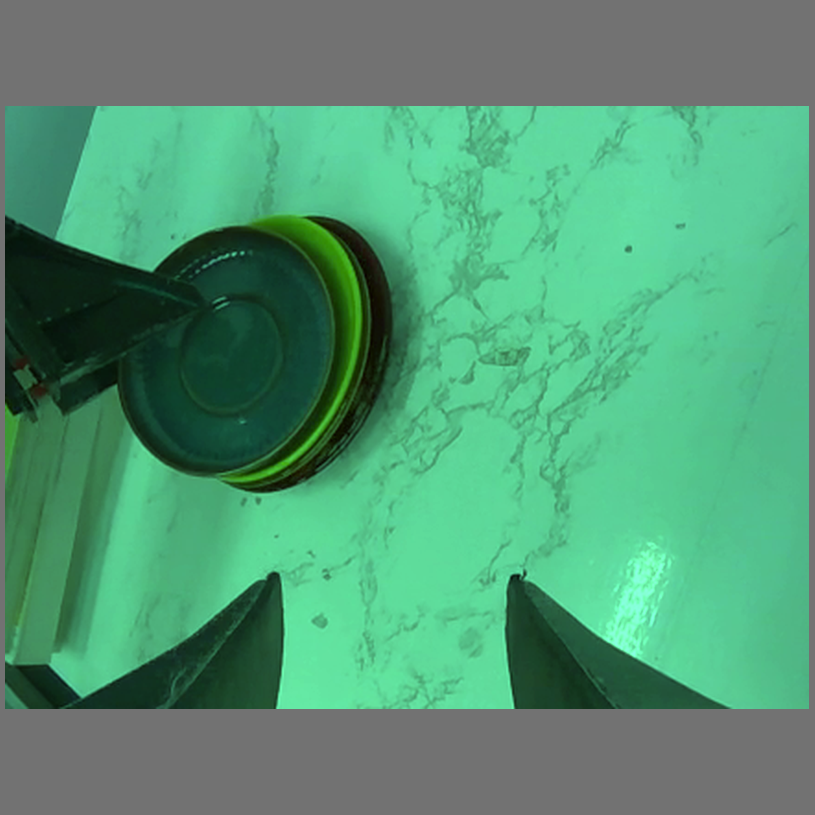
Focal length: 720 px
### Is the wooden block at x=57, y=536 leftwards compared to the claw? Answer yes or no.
Yes.

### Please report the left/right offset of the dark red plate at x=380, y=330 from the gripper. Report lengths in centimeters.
Left by 0.8 centimeters.

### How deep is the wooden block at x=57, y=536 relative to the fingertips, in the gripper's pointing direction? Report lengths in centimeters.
21.8 centimeters.

